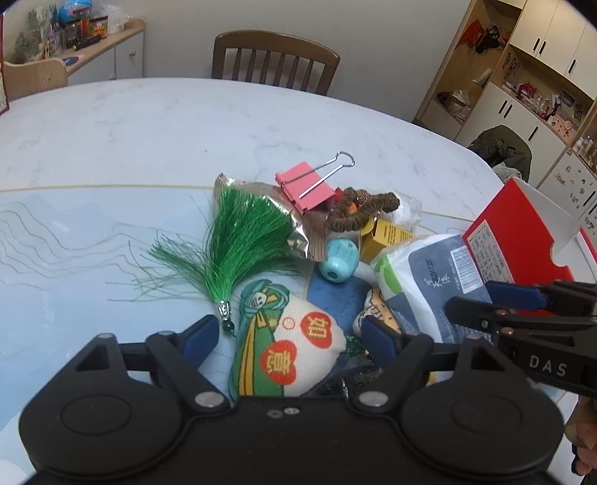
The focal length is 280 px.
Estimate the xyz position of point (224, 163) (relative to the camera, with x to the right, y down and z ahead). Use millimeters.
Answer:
(-72, -96, 275)

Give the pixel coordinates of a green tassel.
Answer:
[241,238]

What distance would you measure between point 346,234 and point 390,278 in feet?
0.21

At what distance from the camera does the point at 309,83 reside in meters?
0.93

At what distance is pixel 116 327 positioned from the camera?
15.2 centimetres

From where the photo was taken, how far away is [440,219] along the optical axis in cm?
31.7

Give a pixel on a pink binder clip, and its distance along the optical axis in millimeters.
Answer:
(303, 185), 229 millimeters

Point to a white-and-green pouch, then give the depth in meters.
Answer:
[290, 346], 0.137 meters

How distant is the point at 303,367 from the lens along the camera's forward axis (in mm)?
134

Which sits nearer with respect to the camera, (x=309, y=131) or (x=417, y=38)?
(x=309, y=131)

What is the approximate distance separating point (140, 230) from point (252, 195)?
3.93 inches

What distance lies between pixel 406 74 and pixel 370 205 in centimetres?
118.8

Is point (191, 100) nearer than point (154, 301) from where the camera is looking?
No

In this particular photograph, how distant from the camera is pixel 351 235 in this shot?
23.1cm

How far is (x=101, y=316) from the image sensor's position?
15.3 centimetres

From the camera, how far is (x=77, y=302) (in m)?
0.15

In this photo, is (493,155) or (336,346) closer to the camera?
(336,346)

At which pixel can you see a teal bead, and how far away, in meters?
[338, 259], 0.207 meters

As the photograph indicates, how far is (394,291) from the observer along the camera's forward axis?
17.7cm

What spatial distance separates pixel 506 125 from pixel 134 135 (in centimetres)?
248.7

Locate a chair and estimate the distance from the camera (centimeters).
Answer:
(275, 59), 84.4 centimeters

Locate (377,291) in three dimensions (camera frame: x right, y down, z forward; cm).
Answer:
(6.1, 2.7, 19.6)
